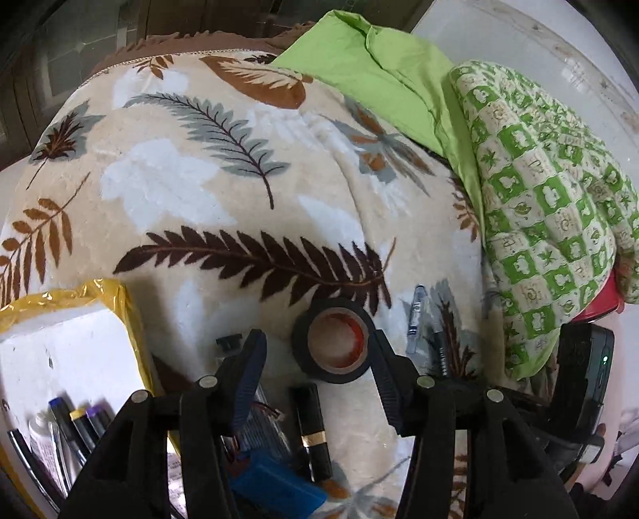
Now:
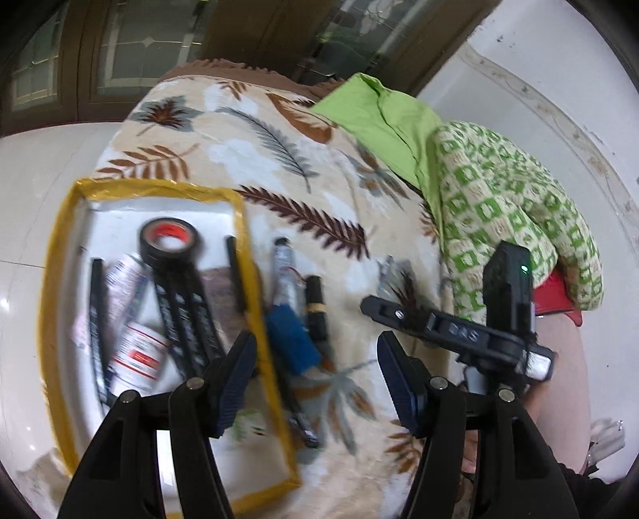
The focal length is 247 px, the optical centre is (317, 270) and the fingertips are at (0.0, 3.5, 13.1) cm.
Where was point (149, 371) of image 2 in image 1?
out of view
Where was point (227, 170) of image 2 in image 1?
[126, 209]
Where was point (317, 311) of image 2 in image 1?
[315, 444]
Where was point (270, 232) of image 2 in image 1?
[209, 316]
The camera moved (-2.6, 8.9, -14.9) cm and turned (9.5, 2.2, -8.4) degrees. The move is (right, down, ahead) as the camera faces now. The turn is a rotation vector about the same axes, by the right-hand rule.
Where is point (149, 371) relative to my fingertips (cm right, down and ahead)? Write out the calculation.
Same point in image 1: out of view, so can't triangulate
Depth: about 13.7 cm
Right of the camera: about -12.2 cm
Down from the camera: about 7.4 cm
Offset = (right, down, depth) - fingertips = (-12.2, 7.4, 13.7) - (0.0, 3.5, 13.1) = (-12.2, 3.9, 0.6) cm
Is that point where the fingertips would close? no
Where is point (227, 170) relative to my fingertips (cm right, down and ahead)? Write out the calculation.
Same point in image 1: (126, 209)
Lens distortion: too large to triangulate
Depth: about 29.4 cm
Right of the camera: about -12.0 cm
Down from the camera: about -13.3 cm
Offset = (right, down, depth) - fingertips = (-12.0, -13.3, 29.4) - (0.0, 3.5, 13.1) = (-12.0, -16.8, 16.3) cm
Is that point where the fingertips would close? no
